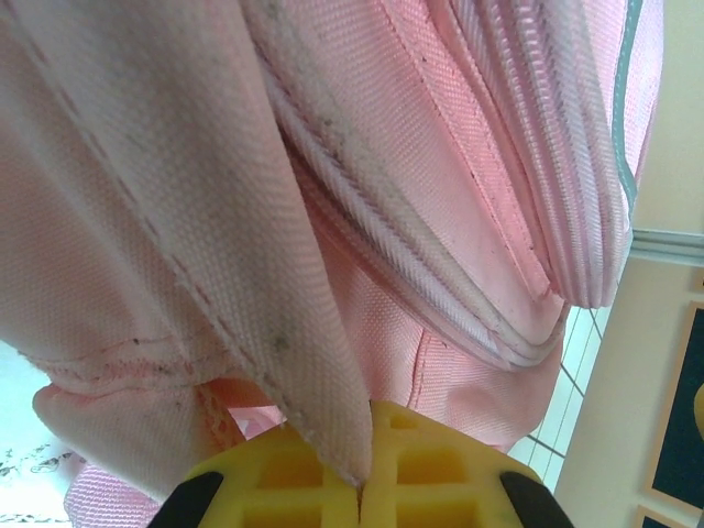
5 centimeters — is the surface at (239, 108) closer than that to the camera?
Nope
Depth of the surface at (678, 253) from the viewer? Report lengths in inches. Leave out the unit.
30.4
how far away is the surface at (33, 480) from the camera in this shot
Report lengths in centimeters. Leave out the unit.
12.9
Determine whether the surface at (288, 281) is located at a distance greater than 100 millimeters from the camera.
Nope
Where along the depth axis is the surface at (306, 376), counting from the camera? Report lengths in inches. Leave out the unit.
2.8
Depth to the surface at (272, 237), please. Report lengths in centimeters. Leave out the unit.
6.8
